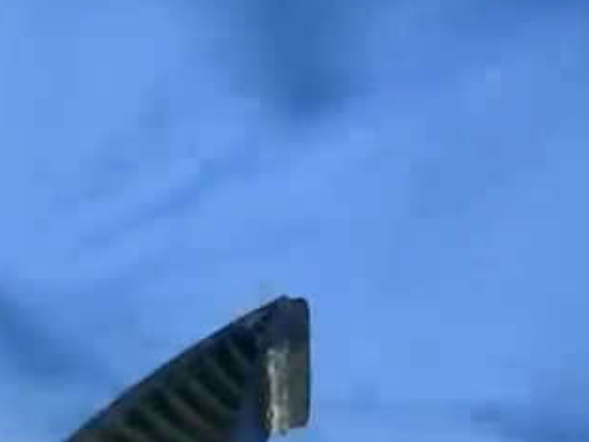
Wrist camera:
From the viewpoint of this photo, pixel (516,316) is 19.0 cm away.
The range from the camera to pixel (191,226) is 18.7 cm.
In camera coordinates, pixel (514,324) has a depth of 19.1 cm.
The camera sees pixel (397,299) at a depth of 19.1 cm.
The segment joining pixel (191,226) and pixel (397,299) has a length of 4.9 cm.
